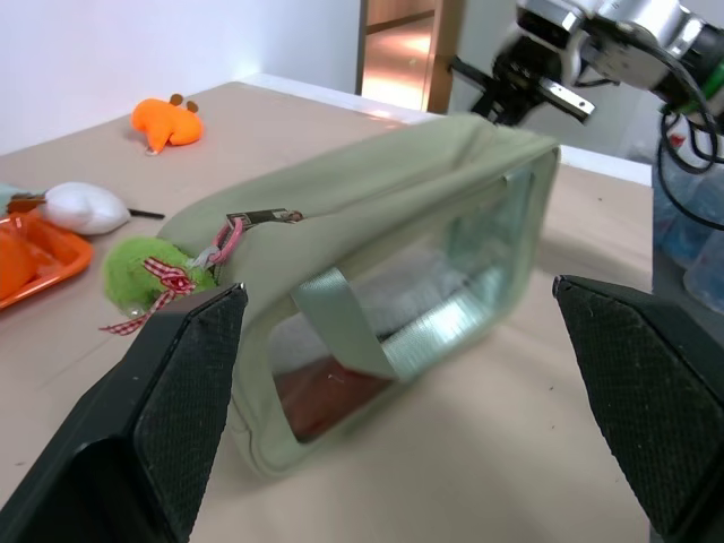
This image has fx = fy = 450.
Give the depth of the green plush keychain at (141, 273) relative to the camera. [cm] Number only. 20.6
Tell me the distance from the viewpoint to pixel (160, 515). [cm] Number only. 6.2
whats closer to the camera pixel (462, 354) or pixel (456, 489) pixel (456, 489)
